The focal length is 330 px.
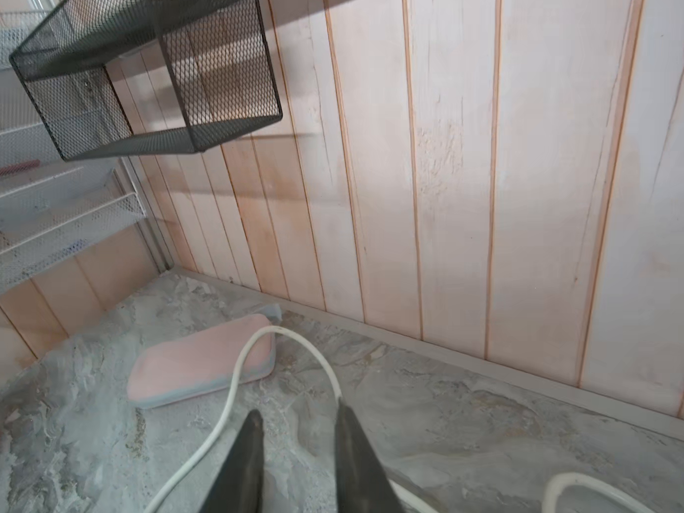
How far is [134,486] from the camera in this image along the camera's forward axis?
30.4 cm

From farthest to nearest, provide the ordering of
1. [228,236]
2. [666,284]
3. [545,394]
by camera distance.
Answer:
[228,236]
[545,394]
[666,284]

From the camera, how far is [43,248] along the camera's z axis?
1.487 ft

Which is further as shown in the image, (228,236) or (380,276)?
(228,236)

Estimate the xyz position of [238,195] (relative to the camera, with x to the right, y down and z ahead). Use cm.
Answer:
(-16.1, -8.8, 49.1)

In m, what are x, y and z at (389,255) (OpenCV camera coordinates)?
(0.052, -0.002, 0.400)

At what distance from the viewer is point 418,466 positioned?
0.952 ft

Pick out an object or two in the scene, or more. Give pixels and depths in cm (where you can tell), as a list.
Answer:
- cord [234, 390]
- pink block [201, 364]: 37.0 cm

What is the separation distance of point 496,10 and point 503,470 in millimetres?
323

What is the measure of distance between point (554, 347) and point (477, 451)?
12.8 centimetres

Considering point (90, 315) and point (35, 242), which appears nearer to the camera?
point (35, 242)

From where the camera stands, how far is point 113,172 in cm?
54.6

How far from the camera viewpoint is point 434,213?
349mm

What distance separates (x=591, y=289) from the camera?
0.310 meters

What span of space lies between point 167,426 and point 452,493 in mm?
285

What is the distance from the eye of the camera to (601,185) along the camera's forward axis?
0.894 feet

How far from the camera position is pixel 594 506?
257 mm

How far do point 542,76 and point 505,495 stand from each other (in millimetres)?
287
